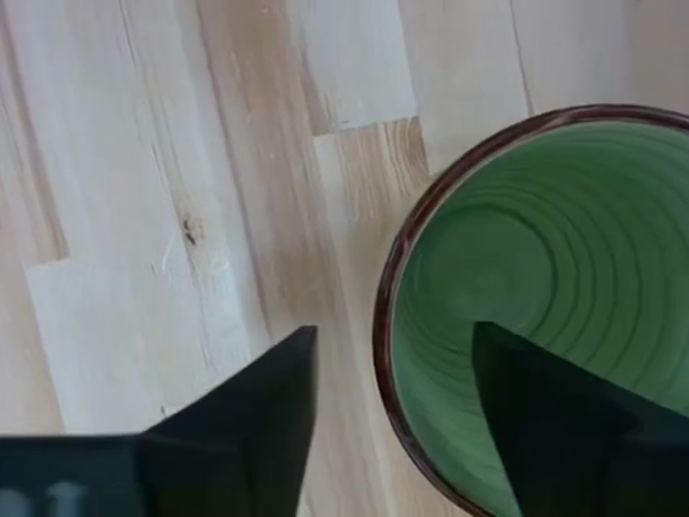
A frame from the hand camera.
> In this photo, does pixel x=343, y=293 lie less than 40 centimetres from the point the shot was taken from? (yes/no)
Yes.
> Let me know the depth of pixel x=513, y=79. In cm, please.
18.5 centimetres.
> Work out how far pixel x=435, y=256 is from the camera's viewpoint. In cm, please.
18.6 centimetres.
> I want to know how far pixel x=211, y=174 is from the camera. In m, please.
0.193 metres.
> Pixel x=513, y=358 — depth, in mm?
84 millimetres.
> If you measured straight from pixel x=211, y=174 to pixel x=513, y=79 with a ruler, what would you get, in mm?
128 millimetres.
